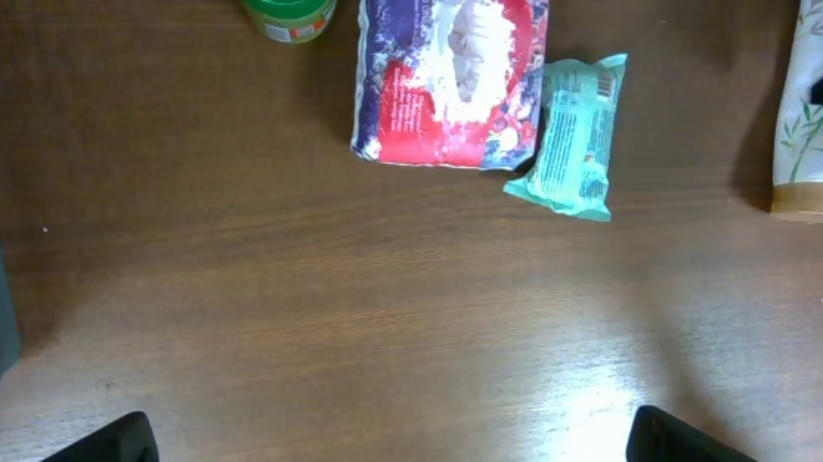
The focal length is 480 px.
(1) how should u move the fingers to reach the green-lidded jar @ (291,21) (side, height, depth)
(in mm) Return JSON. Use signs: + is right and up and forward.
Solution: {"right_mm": -65, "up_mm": 79, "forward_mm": 260}
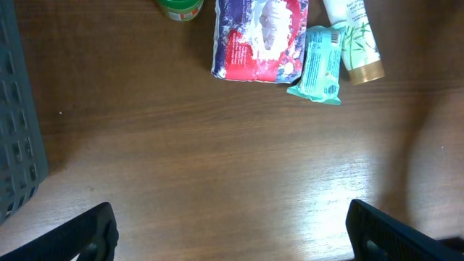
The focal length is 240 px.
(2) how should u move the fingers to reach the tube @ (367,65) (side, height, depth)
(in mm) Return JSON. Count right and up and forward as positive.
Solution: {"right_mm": 205, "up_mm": 5, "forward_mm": 293}
